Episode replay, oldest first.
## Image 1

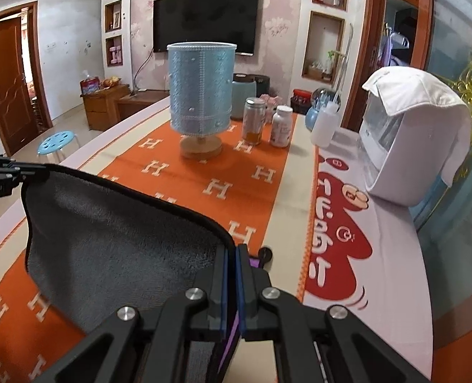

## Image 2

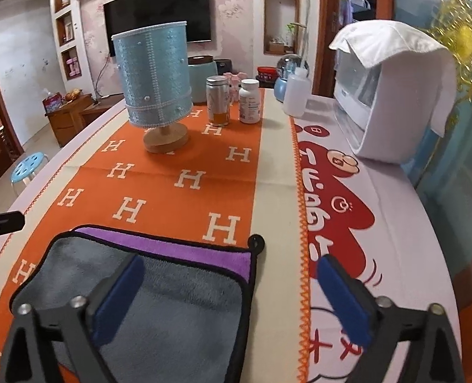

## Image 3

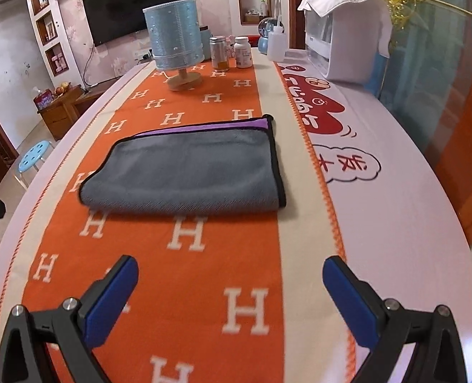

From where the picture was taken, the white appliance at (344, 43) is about 42.2 centimeters away.
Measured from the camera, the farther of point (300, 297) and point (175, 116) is point (175, 116).
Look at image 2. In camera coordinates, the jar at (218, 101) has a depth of 45.3 centimeters.
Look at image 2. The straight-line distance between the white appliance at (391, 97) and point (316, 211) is 24.8 centimeters.
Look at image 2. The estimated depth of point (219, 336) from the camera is 17.3 centimeters.
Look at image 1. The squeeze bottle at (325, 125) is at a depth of 54.7 centimeters.
